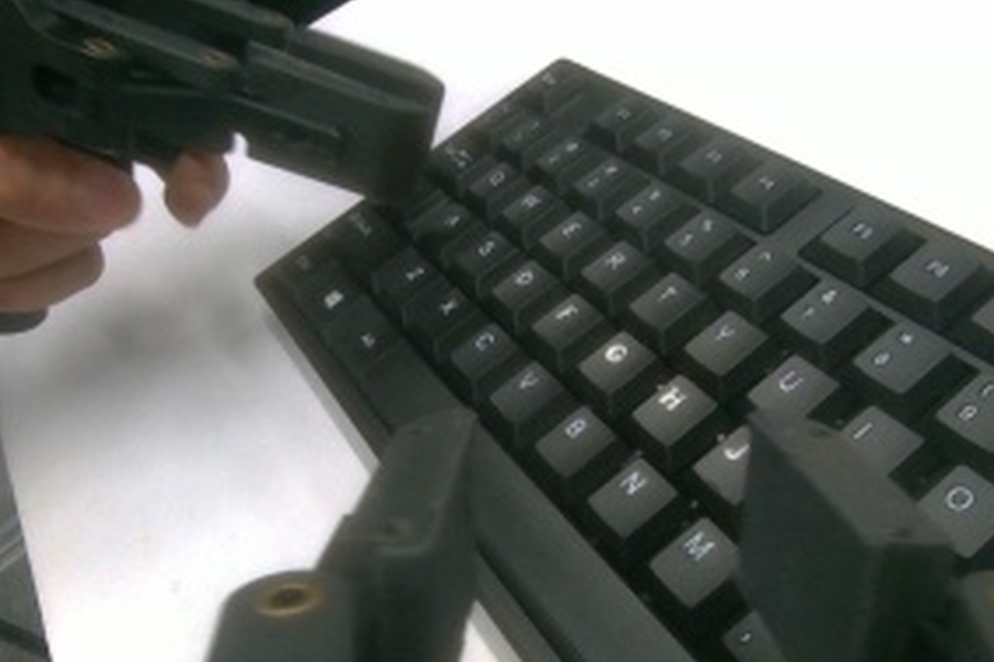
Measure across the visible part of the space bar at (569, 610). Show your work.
True size ≈ 1.7 cm
Edge pixels: (544, 632), (614, 572)
Size in pixels = √((614 − 544)² + (632 − 572)²) = 92 px
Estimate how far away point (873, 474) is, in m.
0.081
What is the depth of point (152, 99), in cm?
16.4
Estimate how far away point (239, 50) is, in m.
0.188
